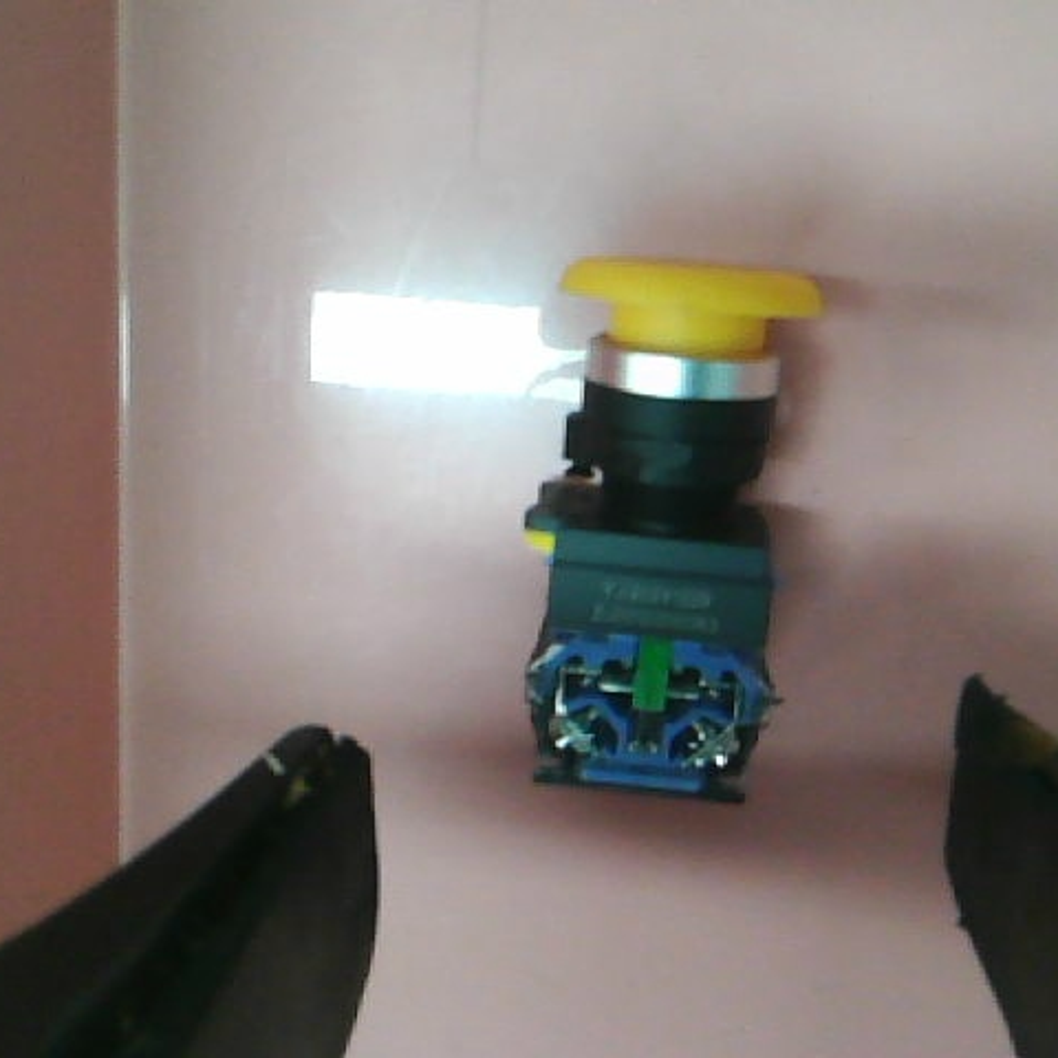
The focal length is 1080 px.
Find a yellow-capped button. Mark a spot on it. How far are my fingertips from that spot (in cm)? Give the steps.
Where the fingertips would meet: pixel (660, 801), depth: about 11.7 cm
Yellow-capped button: pixel (675, 307), depth: about 14.6 cm
Ahead = object depth - fingertip depth = 14.6 - 11.7 = 2.9 cm
Right of the fingertips: about 0.3 cm
Down from the fingertips: about -5.8 cm
Distance = sqrt(ahead^2 + right^2 + down^2) = sqrt(2.9^2 + 0.3^2 + (-5.8)^2) = 6.5 cm
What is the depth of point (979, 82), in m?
0.176
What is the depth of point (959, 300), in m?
0.181
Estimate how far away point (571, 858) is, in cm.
19.5
